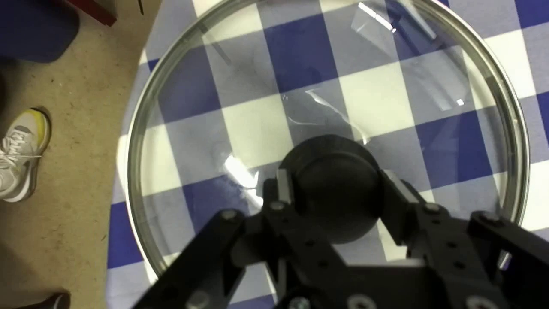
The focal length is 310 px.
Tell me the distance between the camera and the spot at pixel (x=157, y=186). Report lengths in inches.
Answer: 8.6 inches
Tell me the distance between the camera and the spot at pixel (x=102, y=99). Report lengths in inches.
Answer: 36.4 inches
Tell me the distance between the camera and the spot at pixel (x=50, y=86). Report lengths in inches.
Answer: 36.5 inches
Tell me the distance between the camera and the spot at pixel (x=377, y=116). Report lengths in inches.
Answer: 8.3 inches
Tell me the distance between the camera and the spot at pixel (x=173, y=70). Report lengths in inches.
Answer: 8.4 inches
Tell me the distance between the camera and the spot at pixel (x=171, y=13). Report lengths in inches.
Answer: 8.3 inches
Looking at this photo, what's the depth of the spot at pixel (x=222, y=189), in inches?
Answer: 8.5 inches
